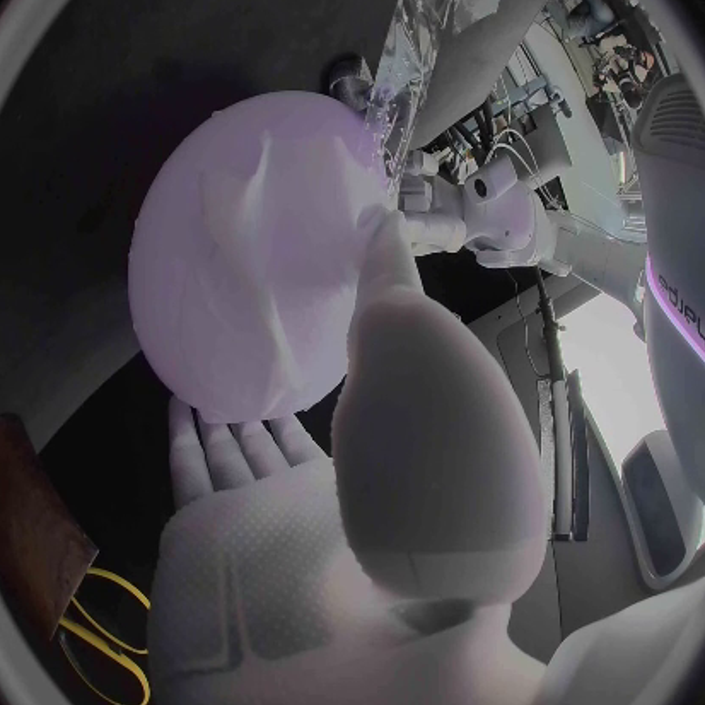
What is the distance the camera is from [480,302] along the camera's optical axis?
254.5 cm

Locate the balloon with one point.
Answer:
(258, 251)

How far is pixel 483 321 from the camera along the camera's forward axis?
2.453 m

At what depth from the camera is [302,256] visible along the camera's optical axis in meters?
0.091

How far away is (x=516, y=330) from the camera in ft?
6.599

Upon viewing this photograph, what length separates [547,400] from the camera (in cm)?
51.4

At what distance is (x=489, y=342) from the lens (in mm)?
2183

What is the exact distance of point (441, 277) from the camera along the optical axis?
258.8 cm

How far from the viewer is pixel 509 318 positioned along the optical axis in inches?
85.11

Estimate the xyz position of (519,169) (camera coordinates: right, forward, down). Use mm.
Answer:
(867, 861, -752)
